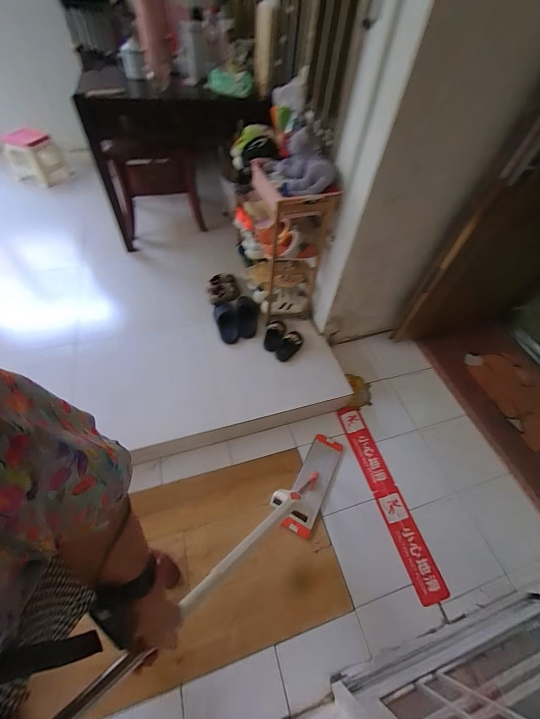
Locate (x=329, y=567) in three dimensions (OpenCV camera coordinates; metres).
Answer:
(0.217, 0.761, 1.067)

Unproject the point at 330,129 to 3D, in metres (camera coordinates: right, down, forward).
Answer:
(0.236, -0.890, 1.132)

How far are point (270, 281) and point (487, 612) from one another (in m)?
1.52

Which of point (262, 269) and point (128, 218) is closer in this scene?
point (262, 269)

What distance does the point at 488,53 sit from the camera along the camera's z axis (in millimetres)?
774

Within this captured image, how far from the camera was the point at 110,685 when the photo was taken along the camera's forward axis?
39.3 centimetres

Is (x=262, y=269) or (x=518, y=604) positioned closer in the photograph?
(x=518, y=604)

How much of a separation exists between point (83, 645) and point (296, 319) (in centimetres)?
138.0

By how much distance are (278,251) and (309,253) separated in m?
0.14

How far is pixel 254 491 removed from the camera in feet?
3.91

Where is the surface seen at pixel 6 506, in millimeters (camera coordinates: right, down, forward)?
(-197, 110, 218)

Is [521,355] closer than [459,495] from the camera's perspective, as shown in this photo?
No

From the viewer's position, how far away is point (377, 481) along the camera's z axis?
49.55 inches

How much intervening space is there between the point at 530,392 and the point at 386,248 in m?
1.14

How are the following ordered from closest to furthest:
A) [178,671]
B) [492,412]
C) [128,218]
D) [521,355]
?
[178,671] < [492,412] < [521,355] < [128,218]

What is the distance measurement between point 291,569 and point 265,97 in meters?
2.23

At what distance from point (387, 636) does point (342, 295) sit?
130.9cm

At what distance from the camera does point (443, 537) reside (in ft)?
3.82

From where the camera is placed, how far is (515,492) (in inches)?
49.98

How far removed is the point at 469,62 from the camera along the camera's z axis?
2.568ft

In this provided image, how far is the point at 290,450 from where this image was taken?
1.31 m

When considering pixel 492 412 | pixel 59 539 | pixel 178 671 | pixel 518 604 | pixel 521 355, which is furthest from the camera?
pixel 521 355

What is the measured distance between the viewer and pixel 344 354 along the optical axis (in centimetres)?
174.7
